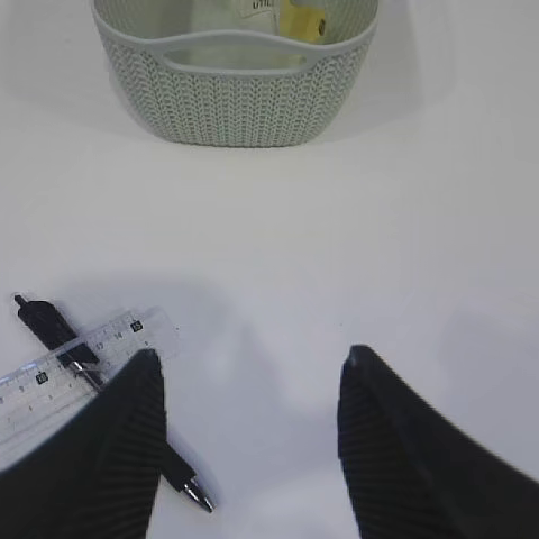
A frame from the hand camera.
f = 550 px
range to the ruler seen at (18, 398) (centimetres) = 26
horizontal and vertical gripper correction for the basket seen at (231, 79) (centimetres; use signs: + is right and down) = -1, -4
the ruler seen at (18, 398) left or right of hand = left
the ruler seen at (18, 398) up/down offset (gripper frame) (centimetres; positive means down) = 10
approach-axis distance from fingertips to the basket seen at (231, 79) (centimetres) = 19
